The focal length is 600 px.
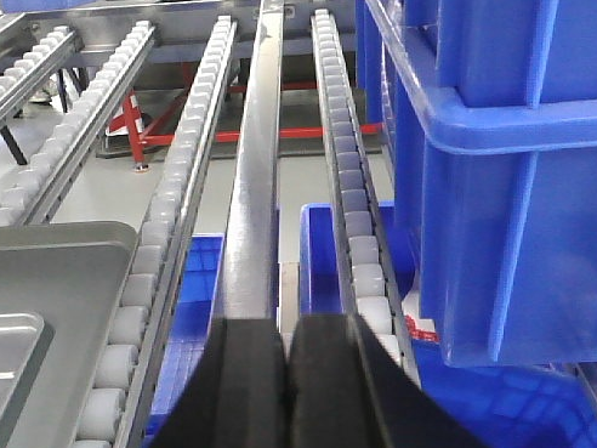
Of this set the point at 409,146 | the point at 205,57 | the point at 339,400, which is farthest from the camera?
the point at 205,57

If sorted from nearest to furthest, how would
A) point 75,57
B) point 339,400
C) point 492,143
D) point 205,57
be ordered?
point 339,400
point 492,143
point 205,57
point 75,57

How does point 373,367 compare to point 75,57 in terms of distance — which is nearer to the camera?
point 373,367

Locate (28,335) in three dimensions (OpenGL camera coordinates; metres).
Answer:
(-0.179, -0.074, -0.401)

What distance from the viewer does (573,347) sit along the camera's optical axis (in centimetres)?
36.1

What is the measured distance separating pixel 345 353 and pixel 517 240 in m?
0.237

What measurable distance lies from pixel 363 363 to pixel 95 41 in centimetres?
136.3

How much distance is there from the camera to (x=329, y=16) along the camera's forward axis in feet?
3.962

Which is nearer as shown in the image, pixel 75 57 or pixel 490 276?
pixel 490 276

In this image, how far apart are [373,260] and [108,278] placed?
20.1 centimetres

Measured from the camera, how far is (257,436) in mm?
81

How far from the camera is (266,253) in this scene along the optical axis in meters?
0.436

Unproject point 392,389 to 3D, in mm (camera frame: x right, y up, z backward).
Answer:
(14, -24, -90)

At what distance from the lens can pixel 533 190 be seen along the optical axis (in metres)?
0.298

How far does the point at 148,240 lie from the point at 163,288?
0.190 feet

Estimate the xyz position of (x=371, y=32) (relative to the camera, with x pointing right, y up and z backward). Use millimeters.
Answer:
(87, 228, -706)

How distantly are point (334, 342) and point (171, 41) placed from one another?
1.302 metres

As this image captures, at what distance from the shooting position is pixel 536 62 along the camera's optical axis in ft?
0.875

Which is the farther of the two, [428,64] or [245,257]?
[245,257]

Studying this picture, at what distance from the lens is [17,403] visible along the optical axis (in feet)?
1.162

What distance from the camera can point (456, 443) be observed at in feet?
0.258

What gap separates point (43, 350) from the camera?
0.390 m

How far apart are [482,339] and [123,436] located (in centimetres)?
21.6
